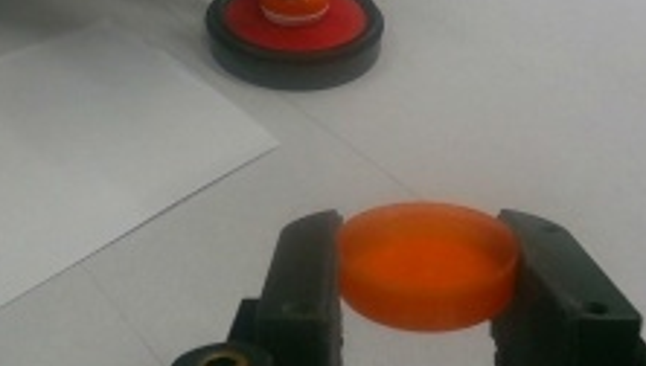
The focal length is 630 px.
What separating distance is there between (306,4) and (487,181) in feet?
0.31

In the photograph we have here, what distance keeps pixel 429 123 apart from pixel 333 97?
37 millimetres

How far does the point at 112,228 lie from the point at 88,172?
0.085ft

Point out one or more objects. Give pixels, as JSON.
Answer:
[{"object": "flat orange plastic disc", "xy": [426, 265]}]

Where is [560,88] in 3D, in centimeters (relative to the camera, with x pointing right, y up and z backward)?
(9.3, 3.7, -24.5)

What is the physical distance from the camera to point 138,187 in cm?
19.8

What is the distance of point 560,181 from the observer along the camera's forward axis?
0.677 ft

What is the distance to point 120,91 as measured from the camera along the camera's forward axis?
0.23 metres

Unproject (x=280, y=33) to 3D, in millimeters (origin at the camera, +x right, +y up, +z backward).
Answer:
(-15, 56, -243)

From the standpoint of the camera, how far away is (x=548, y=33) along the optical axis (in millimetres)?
275

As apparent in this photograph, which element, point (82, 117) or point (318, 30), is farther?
point (318, 30)

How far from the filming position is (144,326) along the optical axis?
6.37 inches

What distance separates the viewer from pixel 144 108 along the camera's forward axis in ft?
0.74

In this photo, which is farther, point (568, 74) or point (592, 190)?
point (568, 74)

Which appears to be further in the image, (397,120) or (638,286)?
(397,120)

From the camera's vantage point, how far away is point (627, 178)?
0.682 ft

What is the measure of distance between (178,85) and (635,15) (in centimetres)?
20.8

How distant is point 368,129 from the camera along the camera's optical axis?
0.729ft
